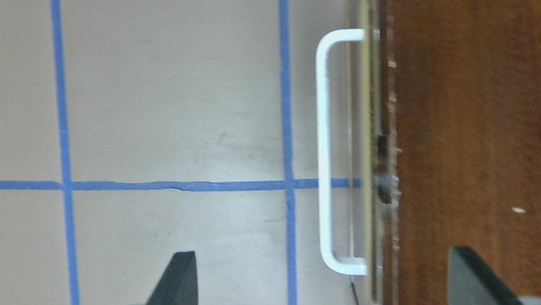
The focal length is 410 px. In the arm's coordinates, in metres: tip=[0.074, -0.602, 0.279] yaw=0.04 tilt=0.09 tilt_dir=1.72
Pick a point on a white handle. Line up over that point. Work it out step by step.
White handle: at (344, 265)
Where the gripper would land: (304, 156)
Error right in the image ~ 0.026 m
Error up in the image ~ -0.066 m
Image right, in the arm's axes = (cos(yaw), sin(yaw)) = (cos(0.04), sin(0.04)) = (0.999, 0.040)
Image up, in the arm's axes = (-sin(yaw), cos(yaw)) = (-0.040, 0.999)
Move = error right * image right + error up * image up = 0.026 * (0.999, 0.040) + (-0.066) * (-0.040, 0.999) = (0.029, -0.065) m
New position = tip + move = (0.074, -0.602) + (0.029, -0.065) = (0.103, -0.667) m
Length of the move = sqrt(0.029**2 + (-0.065)**2) = 0.071 m
Lined up to begin with (within 0.02 m)? 0.071 >= 0.02, so no
